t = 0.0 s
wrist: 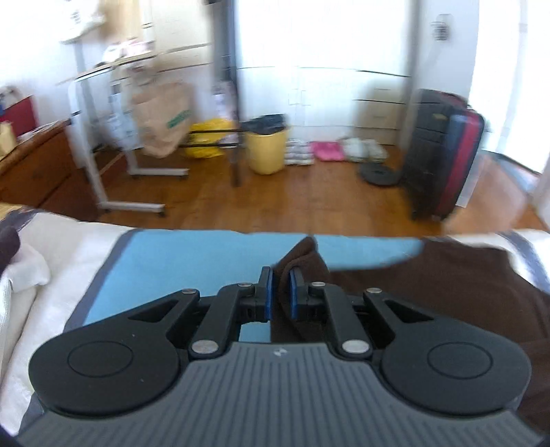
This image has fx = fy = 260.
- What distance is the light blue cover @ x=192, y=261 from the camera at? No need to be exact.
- The depth is 329 mm.
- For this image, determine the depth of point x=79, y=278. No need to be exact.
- Looks like 297 mm.
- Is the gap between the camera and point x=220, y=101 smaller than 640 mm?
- no
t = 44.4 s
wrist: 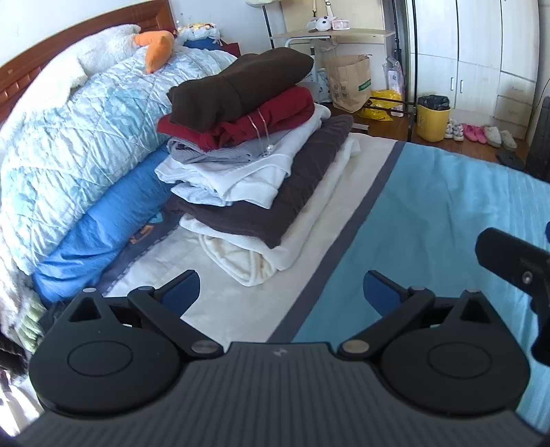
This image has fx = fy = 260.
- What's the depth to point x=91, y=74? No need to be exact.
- 504 mm from the camera.
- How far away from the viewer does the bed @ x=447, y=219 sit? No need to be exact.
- It's roughly 422 mm from the lens.
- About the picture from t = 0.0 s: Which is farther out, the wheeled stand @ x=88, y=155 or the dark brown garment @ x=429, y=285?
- The wheeled stand is the farther one.
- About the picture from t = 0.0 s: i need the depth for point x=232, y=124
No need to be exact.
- Depth: 1499 mm.
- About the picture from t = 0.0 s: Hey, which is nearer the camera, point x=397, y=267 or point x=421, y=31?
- The closer one is point x=397, y=267.
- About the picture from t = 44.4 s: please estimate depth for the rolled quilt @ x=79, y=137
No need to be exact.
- I'd say 363 mm.
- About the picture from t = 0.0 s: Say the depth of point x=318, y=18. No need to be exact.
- It's about 1112 mm away.
